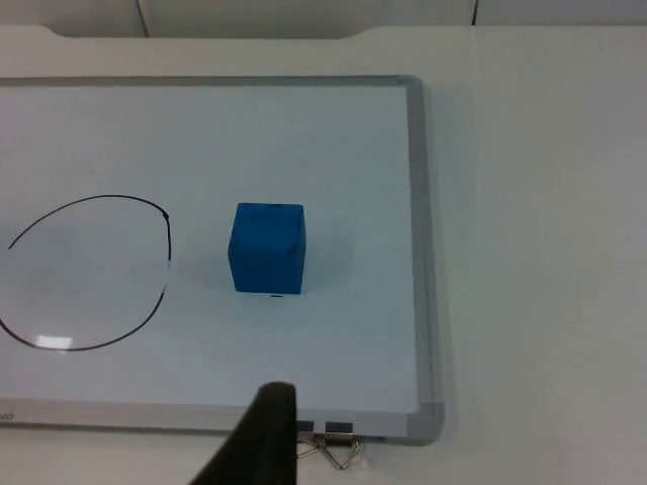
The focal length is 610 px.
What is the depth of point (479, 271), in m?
0.49
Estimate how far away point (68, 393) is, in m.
0.43
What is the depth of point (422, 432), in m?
0.40
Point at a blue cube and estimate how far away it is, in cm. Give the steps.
Pixel: (266, 253)
Endpoints: (265, 292), (268, 204)
Span in the image = √((268 − 265)² + (292 − 204)²) = 88 px
Physical span ≈ 6.8 cm
Depth = focal length × physical span / span in the image = 610 × 6.8 / 88 = 47.1 cm
